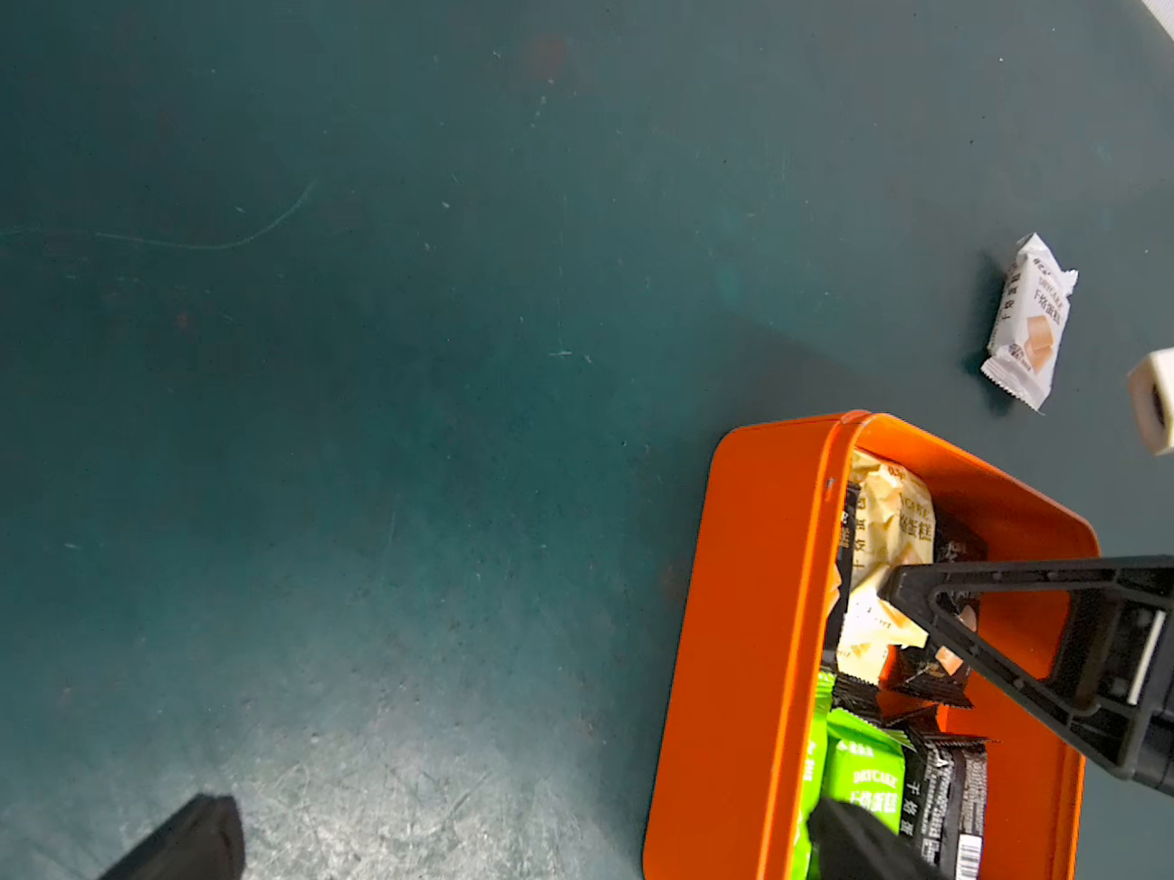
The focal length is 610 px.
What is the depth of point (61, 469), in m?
0.149
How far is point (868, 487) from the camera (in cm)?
25.1
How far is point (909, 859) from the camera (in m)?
0.080
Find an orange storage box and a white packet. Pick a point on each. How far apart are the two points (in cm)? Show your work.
Orange storage box: at (725, 810), depth ≈ 19.8 cm
White packet: at (1038, 286), depth ≈ 33.4 cm
Gap across the image ≈ 29.8 cm
Depth gap = 33.4 − 19.8 = 13.6 cm
Straight-line distance = √(gap across the image² + depth gap²) = √(29.8² + 13.6²) = 32.8 cm
